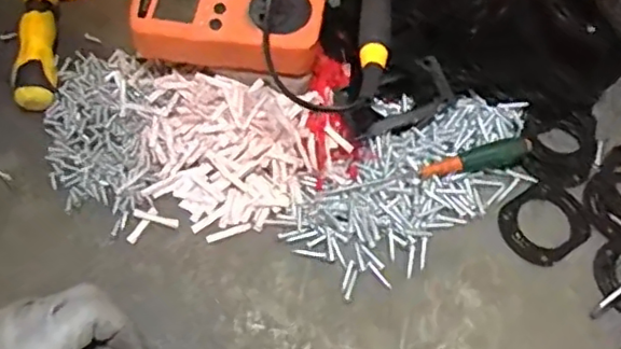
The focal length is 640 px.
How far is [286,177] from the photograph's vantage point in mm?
431

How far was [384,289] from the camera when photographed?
41.4cm

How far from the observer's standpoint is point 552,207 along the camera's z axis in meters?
0.447

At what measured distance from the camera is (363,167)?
1.445 ft

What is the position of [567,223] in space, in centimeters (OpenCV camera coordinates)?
(17.1, 3.3, 44.2)

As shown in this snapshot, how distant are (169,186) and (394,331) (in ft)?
0.574

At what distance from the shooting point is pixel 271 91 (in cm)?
45.4

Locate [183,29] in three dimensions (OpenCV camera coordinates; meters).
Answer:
(-0.084, -0.096, 0.416)

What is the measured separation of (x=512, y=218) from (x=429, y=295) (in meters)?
0.080

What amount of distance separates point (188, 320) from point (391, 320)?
0.419ft

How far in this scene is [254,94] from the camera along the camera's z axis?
0.448 metres

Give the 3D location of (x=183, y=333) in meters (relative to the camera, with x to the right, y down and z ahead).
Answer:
(-0.079, 0.099, 0.393)

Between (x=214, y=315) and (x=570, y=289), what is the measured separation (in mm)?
229

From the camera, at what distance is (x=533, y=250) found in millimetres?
433

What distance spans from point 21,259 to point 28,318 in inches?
3.90

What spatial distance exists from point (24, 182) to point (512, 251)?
333 millimetres

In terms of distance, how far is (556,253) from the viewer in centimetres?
43.4

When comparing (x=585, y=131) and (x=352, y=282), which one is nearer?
(x=352, y=282)

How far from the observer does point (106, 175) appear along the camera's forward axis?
0.431 meters

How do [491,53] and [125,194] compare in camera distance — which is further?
[491,53]

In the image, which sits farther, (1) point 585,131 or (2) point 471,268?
(1) point 585,131
